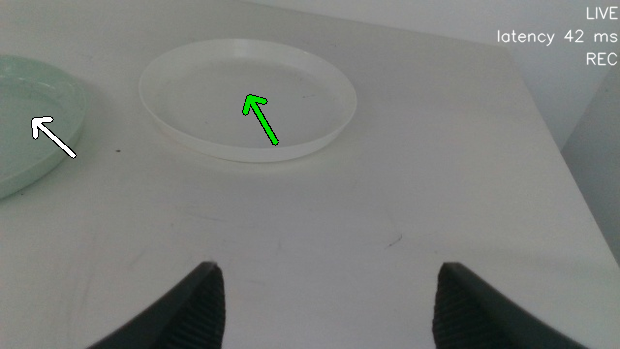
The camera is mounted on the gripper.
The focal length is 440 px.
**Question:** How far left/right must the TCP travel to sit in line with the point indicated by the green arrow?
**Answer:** left: 64 mm

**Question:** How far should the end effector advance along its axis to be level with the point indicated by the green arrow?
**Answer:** 306 mm

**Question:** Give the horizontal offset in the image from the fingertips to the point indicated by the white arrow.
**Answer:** left: 222 mm

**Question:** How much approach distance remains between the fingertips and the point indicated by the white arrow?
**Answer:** 234 mm

